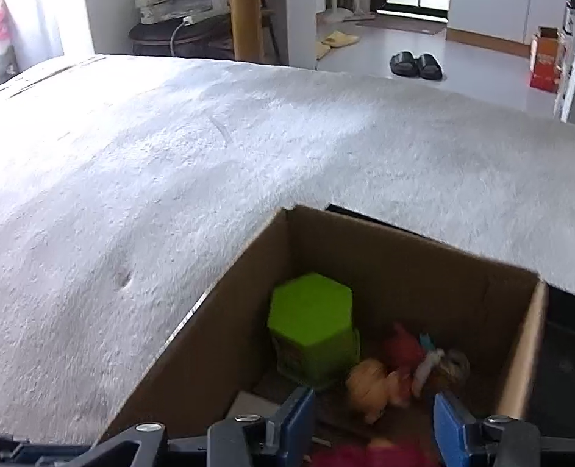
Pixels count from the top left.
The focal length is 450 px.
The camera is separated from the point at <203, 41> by 1.427 meters.
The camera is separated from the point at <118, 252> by 0.413 meters.
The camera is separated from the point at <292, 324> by 0.240 meters.
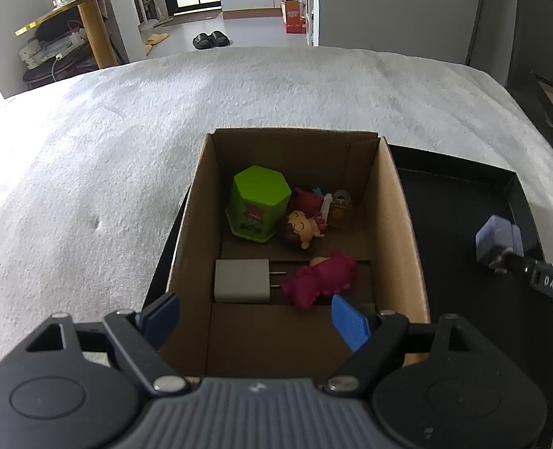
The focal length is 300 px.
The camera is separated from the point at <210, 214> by 0.238 meters.
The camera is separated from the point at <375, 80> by 0.511 meters.
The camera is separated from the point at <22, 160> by 0.427 meters.
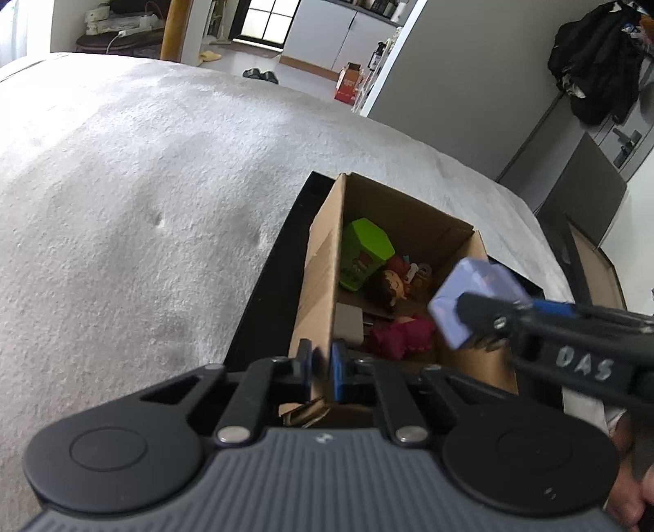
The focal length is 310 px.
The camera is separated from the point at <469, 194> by 0.605 meters.
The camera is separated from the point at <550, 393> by 0.301 meters.
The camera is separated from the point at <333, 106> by 0.653 meters.
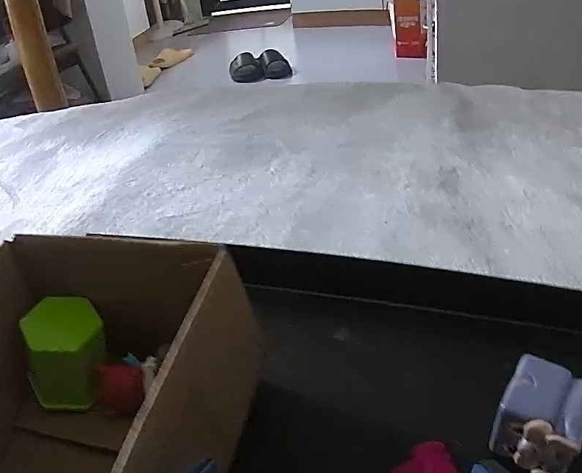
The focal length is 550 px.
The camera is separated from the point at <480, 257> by 0.392 meters.
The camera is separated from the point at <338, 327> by 0.342 meters.
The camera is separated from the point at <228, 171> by 0.564 meters.
